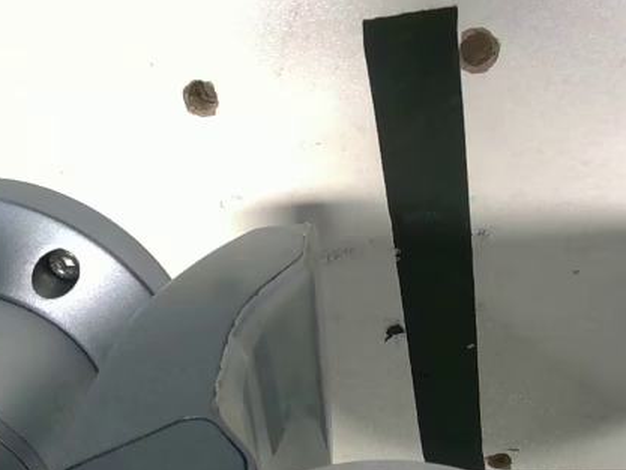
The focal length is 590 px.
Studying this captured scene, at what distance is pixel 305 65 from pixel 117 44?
0.146ft

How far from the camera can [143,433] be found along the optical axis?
0.07 metres

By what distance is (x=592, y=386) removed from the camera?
172 millimetres

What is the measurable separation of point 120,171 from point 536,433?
150 millimetres

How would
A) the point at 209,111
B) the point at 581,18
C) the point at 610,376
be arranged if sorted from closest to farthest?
the point at 581,18 < the point at 209,111 < the point at 610,376

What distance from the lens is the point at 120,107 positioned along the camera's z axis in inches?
5.85

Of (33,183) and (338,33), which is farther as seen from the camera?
(33,183)

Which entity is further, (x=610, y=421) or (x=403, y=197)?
(x=610, y=421)

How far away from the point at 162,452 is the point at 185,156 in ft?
0.32

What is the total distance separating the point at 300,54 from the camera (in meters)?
0.14

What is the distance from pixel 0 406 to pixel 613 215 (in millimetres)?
155

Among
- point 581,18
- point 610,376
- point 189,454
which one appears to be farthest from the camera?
point 610,376

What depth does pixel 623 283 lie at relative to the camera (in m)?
0.15

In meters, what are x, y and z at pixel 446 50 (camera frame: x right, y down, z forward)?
(0.029, -0.040, 0.131)

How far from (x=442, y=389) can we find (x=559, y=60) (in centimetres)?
10.1

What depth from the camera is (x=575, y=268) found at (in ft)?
0.50

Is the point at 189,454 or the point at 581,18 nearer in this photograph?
the point at 189,454

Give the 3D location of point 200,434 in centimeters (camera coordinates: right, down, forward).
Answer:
(-1.4, 2.5, 7.1)

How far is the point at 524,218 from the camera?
5.83 inches

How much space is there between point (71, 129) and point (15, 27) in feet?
0.09

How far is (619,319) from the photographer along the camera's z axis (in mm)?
159

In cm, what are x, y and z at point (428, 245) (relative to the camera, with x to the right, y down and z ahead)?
(3.1, 0.3, 15.6)

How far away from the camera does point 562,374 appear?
17.1cm
